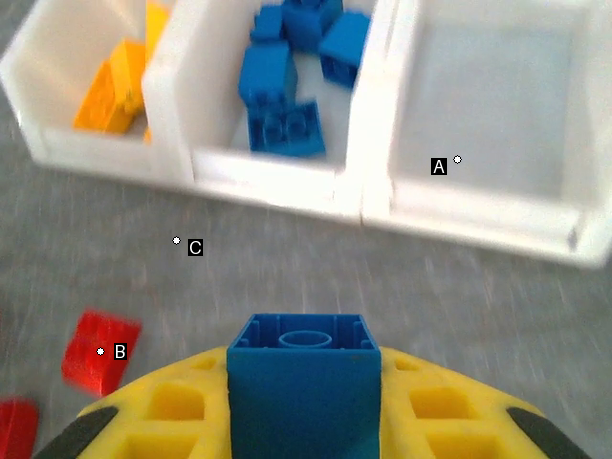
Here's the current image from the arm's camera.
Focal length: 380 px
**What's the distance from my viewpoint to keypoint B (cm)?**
approx. 22.3 centimeters

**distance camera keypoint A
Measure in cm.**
approx. 24.1 centimeters

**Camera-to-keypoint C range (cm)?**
approx. 26.2 centimeters

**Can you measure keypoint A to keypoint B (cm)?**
approx. 25.2 centimeters

